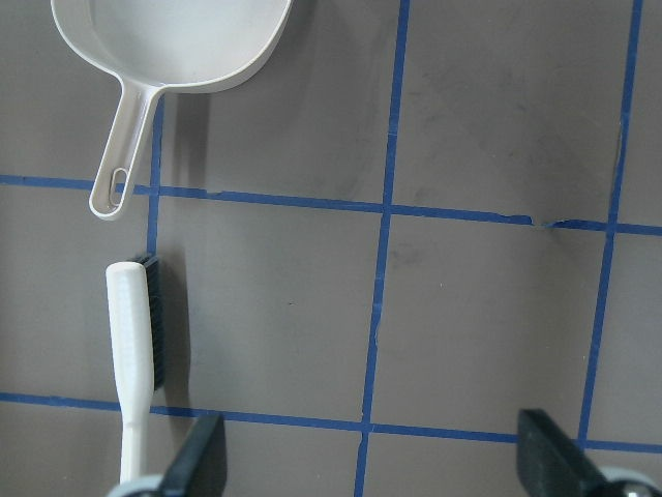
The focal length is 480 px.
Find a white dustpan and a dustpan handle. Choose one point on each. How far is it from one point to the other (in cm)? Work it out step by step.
White dustpan: at (159, 46), depth ≈ 48.8 cm
Dustpan handle: at (131, 124), depth ≈ 42.6 cm
Offset across the image ≈ 9.6 cm
Depth offset = 48.8 − 42.6 = 6.2 cm
Total distance = √(offset across the image² + depth offset²) = √(9.6² + 6.2²) = 11.4 cm
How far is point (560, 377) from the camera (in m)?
0.515
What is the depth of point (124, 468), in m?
0.460
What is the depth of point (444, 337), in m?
0.513
